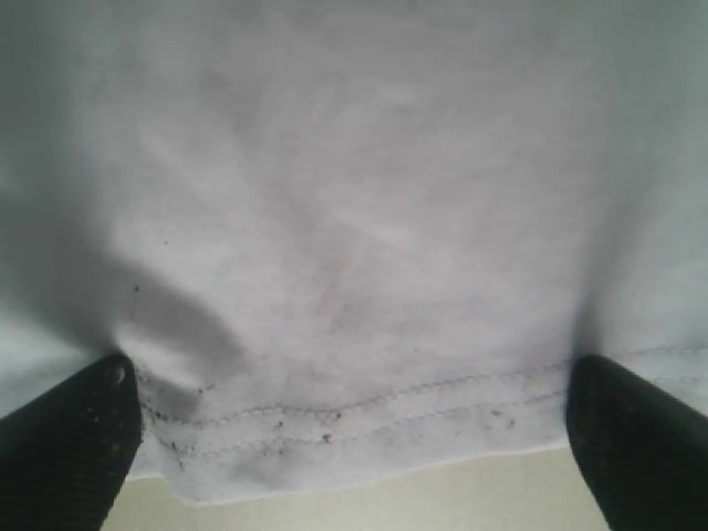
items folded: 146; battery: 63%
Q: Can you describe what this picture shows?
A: Two dark gripper fingers are at the edge of a pale, wrinkled piece of fabric with a stitched hem and small dark spots, above a beige surface.
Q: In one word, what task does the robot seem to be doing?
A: Grasping
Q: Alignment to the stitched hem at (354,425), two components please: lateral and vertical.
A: 1mm left, 9mm down
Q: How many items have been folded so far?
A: 146 items
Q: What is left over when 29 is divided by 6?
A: A remainder of 5
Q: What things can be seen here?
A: A pale piece of cloth with a stitched edge, two dark gripper fingers and a beige surface.
